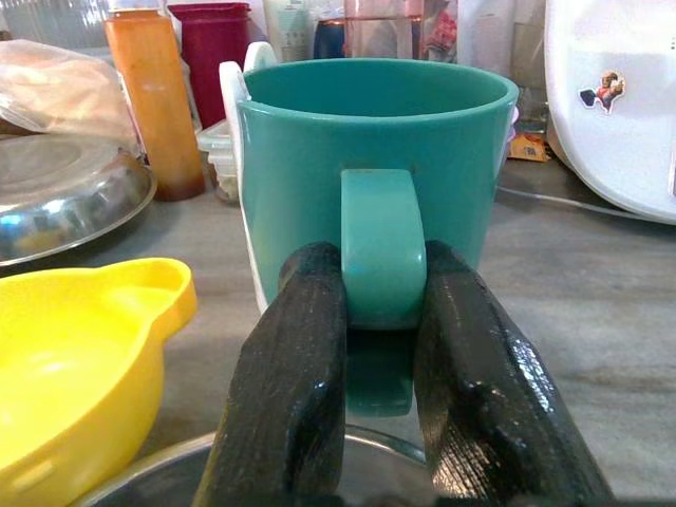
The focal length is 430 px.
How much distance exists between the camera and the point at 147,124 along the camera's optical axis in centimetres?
37.3

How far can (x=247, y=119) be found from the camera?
105 mm

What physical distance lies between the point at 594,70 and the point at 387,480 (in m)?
0.321

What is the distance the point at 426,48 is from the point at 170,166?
319 millimetres

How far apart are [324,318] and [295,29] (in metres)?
0.571

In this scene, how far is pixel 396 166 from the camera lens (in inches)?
3.69

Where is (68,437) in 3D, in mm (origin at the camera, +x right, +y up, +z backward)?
(-72, -51, -115)

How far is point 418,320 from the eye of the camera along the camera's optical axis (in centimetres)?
7.6

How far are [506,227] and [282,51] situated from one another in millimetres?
394

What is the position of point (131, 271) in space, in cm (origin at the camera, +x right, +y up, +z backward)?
(-9.1, -1.1, -18.9)

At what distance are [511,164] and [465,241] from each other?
363 mm

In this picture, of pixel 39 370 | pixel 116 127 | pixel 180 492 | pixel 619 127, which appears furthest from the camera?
pixel 116 127

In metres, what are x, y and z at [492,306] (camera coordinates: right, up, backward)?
(0.025, -0.009, -0.068)

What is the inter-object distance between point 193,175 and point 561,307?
32.6 centimetres

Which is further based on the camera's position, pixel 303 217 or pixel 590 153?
pixel 590 153

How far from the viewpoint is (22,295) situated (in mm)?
187

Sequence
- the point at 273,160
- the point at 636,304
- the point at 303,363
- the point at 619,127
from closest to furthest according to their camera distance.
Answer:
the point at 303,363
the point at 273,160
the point at 636,304
the point at 619,127

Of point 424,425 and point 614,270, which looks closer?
point 424,425

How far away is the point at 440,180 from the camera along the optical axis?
0.325 ft

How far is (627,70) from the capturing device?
30.5 cm

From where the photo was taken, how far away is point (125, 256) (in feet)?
1.049

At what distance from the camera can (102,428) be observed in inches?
4.86
